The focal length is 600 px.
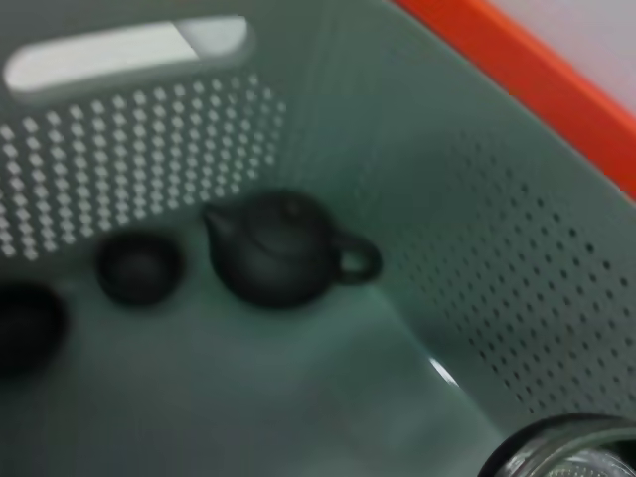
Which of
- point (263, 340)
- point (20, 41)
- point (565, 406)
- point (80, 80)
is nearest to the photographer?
point (20, 41)

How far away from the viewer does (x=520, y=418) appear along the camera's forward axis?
0.334 metres

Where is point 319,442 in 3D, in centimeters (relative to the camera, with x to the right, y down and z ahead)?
(-0.2, 10.8, 32.4)

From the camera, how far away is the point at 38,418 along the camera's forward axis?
11.66 inches

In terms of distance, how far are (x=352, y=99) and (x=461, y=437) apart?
201 millimetres

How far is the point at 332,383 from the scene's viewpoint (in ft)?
1.141

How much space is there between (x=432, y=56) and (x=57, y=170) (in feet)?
0.613

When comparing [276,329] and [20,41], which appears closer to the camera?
[20,41]

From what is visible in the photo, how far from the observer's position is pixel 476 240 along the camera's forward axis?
315 millimetres

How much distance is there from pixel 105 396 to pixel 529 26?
0.273 meters

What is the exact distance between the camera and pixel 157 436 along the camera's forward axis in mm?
305

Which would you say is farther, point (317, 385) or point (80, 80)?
point (317, 385)

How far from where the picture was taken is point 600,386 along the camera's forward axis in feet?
0.934

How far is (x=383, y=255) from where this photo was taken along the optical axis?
0.379 m

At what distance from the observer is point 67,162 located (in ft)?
0.940

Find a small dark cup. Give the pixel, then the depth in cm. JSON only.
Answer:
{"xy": [140, 266], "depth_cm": 34.4}

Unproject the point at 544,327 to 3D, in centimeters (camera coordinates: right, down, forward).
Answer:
(10.9, 4.2, 30.0)

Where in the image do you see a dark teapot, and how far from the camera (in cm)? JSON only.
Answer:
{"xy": [283, 249], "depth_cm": 33.7}

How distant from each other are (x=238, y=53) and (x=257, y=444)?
20.0 cm
